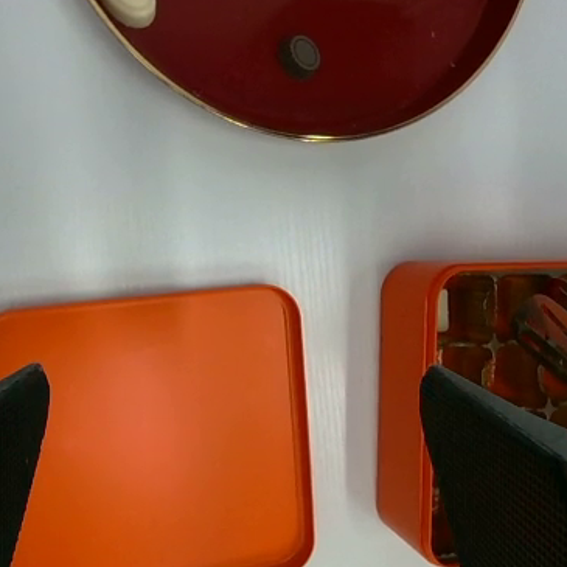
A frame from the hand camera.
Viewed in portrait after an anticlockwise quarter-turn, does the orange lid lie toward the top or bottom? bottom
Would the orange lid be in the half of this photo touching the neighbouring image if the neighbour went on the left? yes
